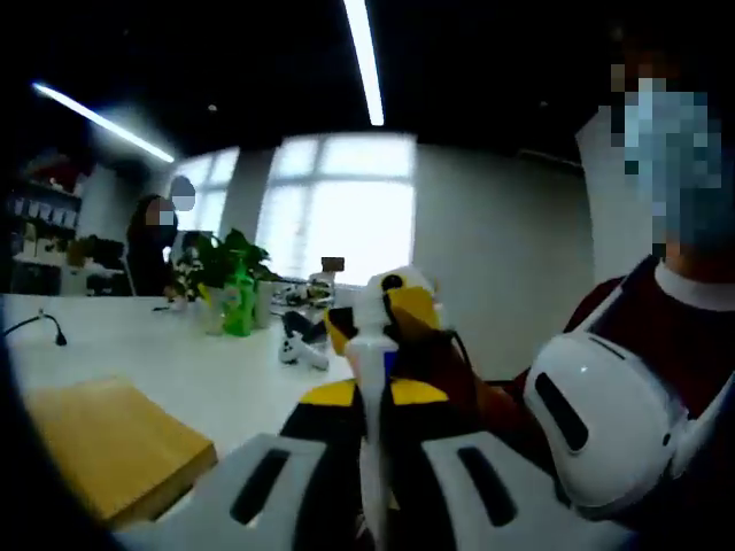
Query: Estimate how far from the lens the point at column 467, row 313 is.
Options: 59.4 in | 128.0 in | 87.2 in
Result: 87.2 in
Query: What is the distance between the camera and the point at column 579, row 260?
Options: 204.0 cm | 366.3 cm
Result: 204.0 cm
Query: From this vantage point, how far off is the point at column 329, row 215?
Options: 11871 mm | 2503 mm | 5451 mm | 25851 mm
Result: 2503 mm
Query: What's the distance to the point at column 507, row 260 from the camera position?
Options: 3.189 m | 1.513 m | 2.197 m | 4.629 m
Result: 2.197 m
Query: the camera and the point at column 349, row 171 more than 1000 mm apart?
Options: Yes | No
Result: Yes
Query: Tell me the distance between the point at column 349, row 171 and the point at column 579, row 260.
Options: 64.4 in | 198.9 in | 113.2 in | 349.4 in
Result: 113.2 in
